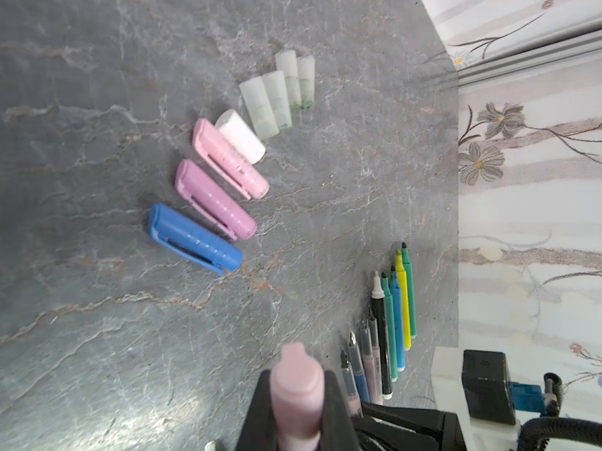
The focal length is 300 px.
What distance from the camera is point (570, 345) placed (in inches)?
24.91

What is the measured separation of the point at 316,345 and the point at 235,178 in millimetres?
155

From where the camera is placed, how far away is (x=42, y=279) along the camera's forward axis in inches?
4.68

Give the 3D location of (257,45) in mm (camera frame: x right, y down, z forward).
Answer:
(-30, -118, 205)

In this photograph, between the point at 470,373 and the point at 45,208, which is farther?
the point at 470,373

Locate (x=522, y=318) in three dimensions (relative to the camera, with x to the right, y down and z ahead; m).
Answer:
(0.496, 0.193, 0.682)

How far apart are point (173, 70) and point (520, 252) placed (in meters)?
0.786

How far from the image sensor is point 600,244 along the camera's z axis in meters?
0.605

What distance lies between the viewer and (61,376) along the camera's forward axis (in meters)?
0.124

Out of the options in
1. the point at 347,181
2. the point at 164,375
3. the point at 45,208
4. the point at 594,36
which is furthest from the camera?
the point at 594,36

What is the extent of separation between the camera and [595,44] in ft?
1.970

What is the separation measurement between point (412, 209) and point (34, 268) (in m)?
0.428

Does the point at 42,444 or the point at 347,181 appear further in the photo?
the point at 347,181

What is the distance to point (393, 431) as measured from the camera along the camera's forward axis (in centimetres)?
25.4

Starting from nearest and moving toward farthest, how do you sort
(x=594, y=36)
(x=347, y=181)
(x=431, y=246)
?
(x=347, y=181) < (x=431, y=246) < (x=594, y=36)

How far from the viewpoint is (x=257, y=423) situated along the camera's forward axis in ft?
0.238

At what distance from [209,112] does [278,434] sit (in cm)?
15.7

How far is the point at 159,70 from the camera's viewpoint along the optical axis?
153 mm

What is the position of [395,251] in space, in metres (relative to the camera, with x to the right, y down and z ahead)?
(0.123, 0.031, 0.395)

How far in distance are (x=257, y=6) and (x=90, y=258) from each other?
184 millimetres

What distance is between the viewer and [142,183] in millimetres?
147

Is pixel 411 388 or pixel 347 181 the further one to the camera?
pixel 411 388

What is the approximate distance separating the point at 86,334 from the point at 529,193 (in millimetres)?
826
